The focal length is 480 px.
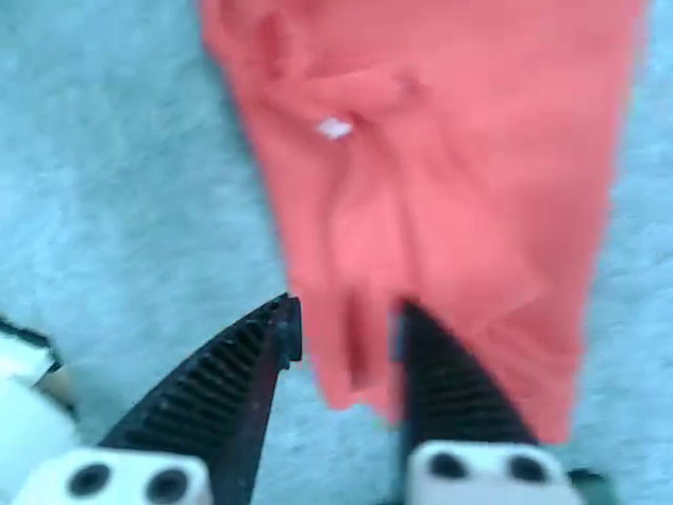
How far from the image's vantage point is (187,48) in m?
0.166

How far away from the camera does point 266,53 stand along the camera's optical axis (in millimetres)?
152

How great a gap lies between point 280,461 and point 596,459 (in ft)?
0.560

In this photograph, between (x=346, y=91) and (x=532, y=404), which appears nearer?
(x=346, y=91)

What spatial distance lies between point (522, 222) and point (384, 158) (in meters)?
0.057

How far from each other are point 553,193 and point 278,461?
0.202 m

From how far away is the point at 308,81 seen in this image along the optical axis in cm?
15.7

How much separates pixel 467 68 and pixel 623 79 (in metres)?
0.051

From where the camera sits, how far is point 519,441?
0.084 metres

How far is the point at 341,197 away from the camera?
17.5cm

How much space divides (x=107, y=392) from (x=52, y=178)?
0.119m

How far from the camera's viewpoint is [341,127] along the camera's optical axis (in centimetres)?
16.5

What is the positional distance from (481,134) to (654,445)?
20.0 centimetres

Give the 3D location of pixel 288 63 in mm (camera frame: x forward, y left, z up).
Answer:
(154, 13, 59)

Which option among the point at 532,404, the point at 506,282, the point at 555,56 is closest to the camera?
the point at 555,56

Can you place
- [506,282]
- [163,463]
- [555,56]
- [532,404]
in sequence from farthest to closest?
[532,404]
[506,282]
[555,56]
[163,463]

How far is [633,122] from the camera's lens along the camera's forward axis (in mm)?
169

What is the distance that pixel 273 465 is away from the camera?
27.2 cm

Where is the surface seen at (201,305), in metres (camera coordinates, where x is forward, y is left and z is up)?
(0.219, 0.059, -0.027)

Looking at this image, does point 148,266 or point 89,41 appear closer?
point 89,41

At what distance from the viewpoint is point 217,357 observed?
0.350ft

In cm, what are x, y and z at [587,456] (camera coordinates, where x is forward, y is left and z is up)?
(25.3, -13.6, -11.1)

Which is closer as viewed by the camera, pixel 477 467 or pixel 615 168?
pixel 477 467
